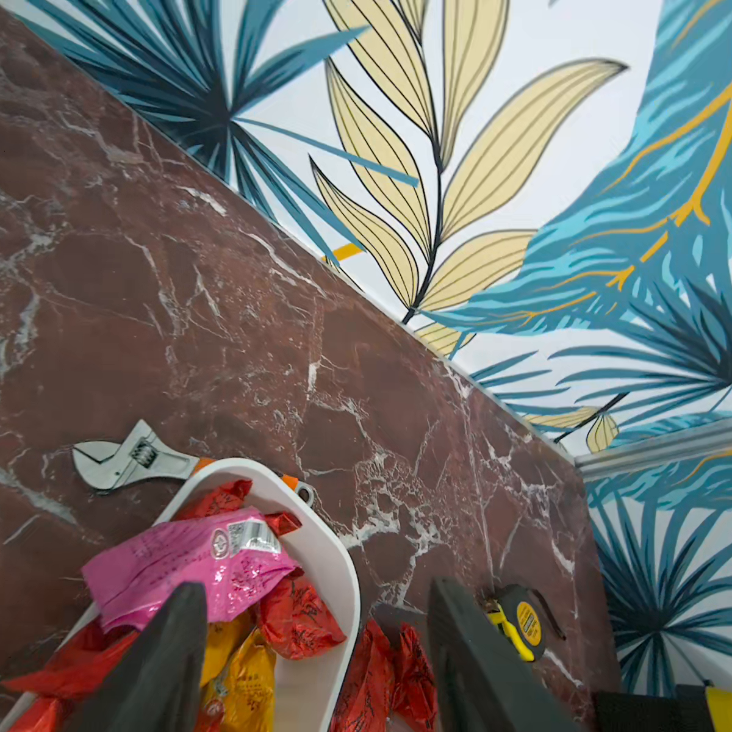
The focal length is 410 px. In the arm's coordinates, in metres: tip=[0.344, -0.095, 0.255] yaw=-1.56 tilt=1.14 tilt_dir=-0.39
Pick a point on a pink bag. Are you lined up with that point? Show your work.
Pink bag: pixel (226, 552)
Going straight down, the gripper lands at: (117, 608)
Offset right in the picture ≈ 0.050 m
Offset up in the picture ≈ 0.025 m
Picture right, in the arm's axes = (cos(yaw), sin(yaw)) = (cos(-1.56), sin(-1.56)) = (0.011, -1.000)
Picture up, in the arm's axes = (-sin(yaw), cos(yaw)) = (1.000, 0.011)
Move = offset right × picture right + offset up × picture up = 0.050 × (0.011, -1.000) + 0.025 × (1.000, 0.011) = (0.026, -0.050) m
Goal = tip + move = (0.344, -0.095) + (0.026, -0.050) = (0.370, -0.145) m
Distance to move = √(0.026² + (-0.050)²) = 0.056 m
Lined up (within 0.02 m)? 0.056 ≥ 0.02, so no
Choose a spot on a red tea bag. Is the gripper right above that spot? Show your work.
Red tea bag: pixel (416, 705)
Going straight down, the gripper lands at: (117, 608)
Offset right in the picture ≈ 0.273 m
Offset up in the picture ≈ -0.065 m
Picture right, in the arm's axes = (cos(yaw), sin(yaw)) = (cos(-1.56), sin(-1.56)) = (0.011, -1.000)
Picture up, in the arm's axes = (-sin(yaw), cos(yaw)) = (1.000, 0.011)
Move = offset right × picture right + offset up × picture up = 0.273 × (0.011, -1.000) + (-0.065) × (1.000, 0.011) = (-0.062, -0.274) m
Goal = tip + move = (0.344, -0.095) + (-0.062, -0.274) = (0.282, -0.369) m
Distance to move = √((-0.062)² + (-0.274)²) = 0.281 m
Lined up (within 0.02 m)? 0.281 ≥ 0.02, so no
